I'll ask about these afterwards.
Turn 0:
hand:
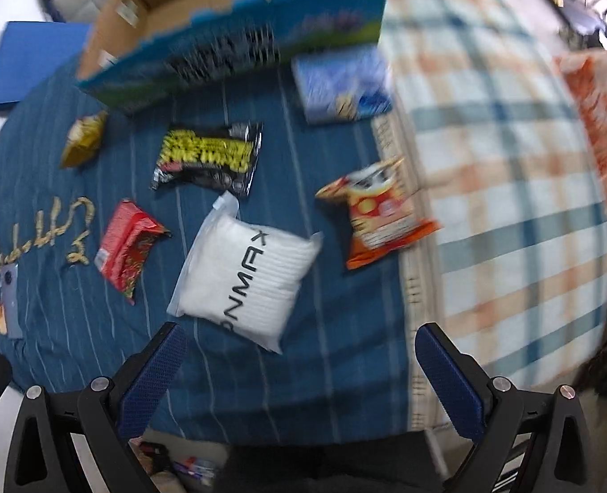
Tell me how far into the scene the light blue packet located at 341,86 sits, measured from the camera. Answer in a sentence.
From where the picture was taken, the light blue packet located at 341,86 is about 21.3 cm away.

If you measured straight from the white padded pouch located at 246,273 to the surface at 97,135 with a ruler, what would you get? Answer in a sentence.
As the crow flies, the white padded pouch located at 246,273 to the surface at 97,135 is 27.5 cm.

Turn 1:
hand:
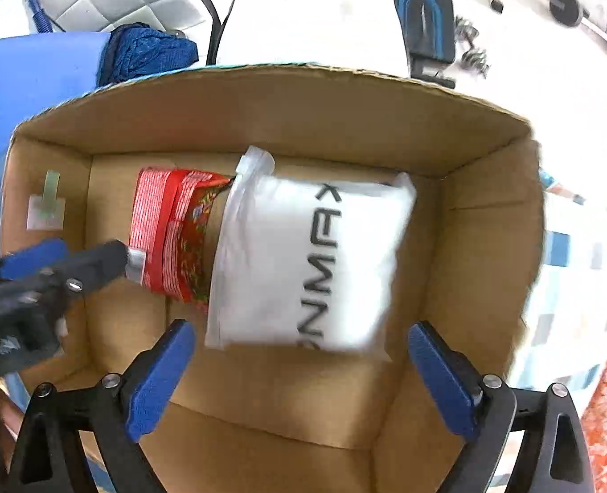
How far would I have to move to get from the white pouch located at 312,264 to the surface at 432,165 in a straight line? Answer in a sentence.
The Euclidean distance from the white pouch located at 312,264 to the surface at 432,165 measures 10.3 cm.

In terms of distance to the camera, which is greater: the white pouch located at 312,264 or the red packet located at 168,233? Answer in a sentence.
Looking at the white pouch located at 312,264 and the red packet located at 168,233, the one further back is the red packet.

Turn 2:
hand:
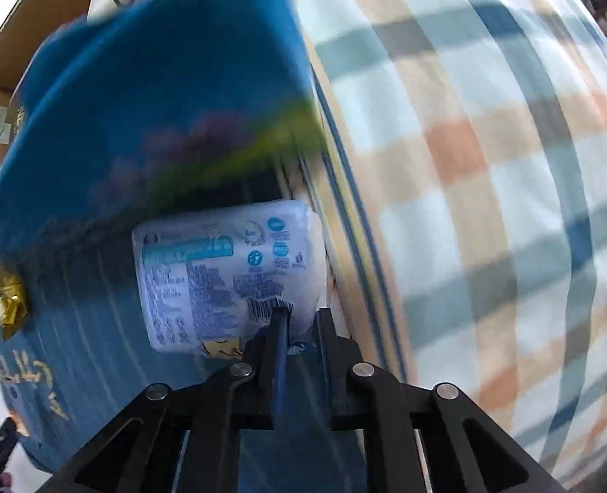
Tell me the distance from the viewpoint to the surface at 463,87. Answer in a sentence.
Along the camera's viewing axis, the surface at 463,87 is 10.7 cm out.

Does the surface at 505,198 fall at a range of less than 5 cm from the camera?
no

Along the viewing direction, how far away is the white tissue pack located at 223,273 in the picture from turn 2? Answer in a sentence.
Seen from the camera, the white tissue pack located at 223,273 in the picture from turn 2 lies at a depth of 10.8 cm.

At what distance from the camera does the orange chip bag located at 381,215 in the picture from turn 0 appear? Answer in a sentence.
The distance between the lens and the orange chip bag located at 381,215 in the picture from turn 0 is 21.7 cm.

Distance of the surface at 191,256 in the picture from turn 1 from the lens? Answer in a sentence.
As far as I can tell, the surface at 191,256 in the picture from turn 1 is 19.5 cm from the camera.

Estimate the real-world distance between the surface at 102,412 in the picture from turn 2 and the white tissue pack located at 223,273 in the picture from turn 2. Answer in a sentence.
The Euclidean distance from the surface at 102,412 in the picture from turn 2 to the white tissue pack located at 223,273 in the picture from turn 2 measures 19.3 cm.

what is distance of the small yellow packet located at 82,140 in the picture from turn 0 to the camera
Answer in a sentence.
Looking through the camera, the small yellow packet located at 82,140 in the picture from turn 0 is about 24.3 cm away.

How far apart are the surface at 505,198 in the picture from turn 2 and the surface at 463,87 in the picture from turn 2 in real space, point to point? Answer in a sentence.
The 3D distance between the surface at 505,198 in the picture from turn 2 and the surface at 463,87 in the picture from turn 2 comes to 6.2 cm.

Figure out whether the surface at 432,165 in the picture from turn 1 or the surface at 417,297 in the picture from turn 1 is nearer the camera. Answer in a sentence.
Comparing the surface at 417,297 in the picture from turn 1 and the surface at 432,165 in the picture from turn 1, the smaller distance from the camera belongs to the surface at 432,165 in the picture from turn 1.

